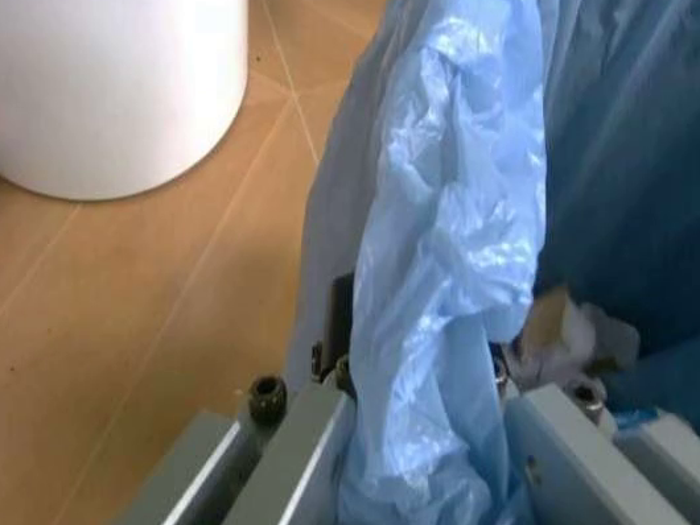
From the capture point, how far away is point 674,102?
0.175 meters

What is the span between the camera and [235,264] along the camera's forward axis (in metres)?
0.499

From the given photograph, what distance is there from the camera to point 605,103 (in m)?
0.187

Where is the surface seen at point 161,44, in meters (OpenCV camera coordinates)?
(-0.172, -0.150, 0.399)

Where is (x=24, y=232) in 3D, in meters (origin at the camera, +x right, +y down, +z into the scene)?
(-0.349, -0.024, 0.468)

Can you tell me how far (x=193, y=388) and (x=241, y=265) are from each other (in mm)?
116

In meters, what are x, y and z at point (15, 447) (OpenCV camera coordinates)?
(-0.304, 0.126, 0.395)

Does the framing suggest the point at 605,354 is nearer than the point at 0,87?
Yes

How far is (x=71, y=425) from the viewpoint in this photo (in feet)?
1.343

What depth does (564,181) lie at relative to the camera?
213 mm

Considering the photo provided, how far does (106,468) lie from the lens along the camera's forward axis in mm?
401

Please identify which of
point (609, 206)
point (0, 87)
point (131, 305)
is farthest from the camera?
point (131, 305)

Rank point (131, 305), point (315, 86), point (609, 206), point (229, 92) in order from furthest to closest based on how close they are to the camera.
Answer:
point (315, 86) > point (229, 92) > point (131, 305) > point (609, 206)

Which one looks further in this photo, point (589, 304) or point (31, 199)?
point (31, 199)

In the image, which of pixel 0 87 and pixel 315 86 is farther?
pixel 315 86

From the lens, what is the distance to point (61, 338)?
0.436 meters

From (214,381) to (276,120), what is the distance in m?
0.278

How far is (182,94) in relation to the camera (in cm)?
45.3

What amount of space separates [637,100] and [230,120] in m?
0.471

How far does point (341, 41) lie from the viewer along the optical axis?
666mm

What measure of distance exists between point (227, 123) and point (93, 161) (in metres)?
0.158

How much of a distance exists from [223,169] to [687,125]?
47.7 cm

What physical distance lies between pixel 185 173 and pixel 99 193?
0.309ft
